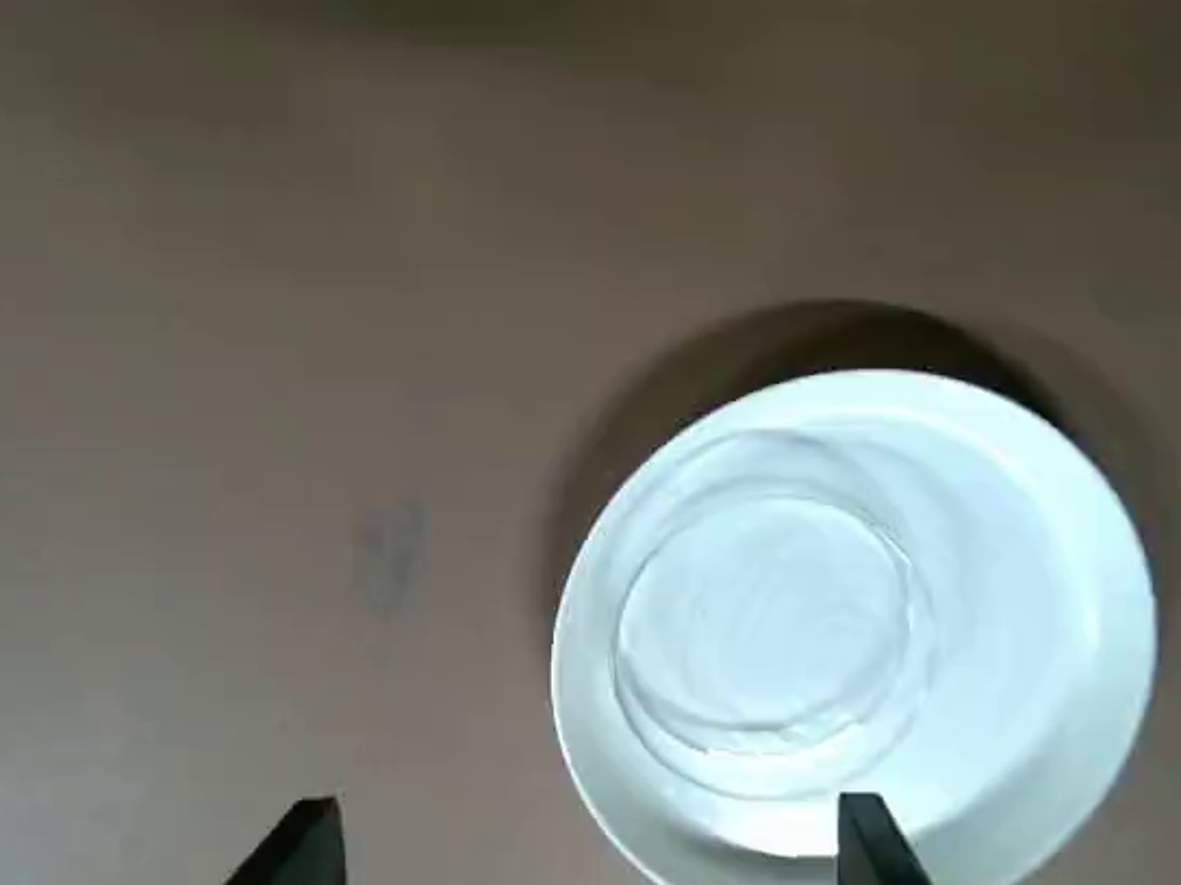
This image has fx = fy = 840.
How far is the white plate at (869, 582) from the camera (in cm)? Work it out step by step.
True span ≈ 18.5 cm
Edge pixels: (559, 731), (1146, 565)
Span in the image = sqrt((1146 - 559)^2 + (731 - 565)^2) = 610 px
Depth = focal length * true span / span in the image = 840 * 18.5 / 610 = 25.5 cm
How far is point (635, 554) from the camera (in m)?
0.260
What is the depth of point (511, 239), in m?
0.245
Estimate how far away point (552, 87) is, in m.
0.236
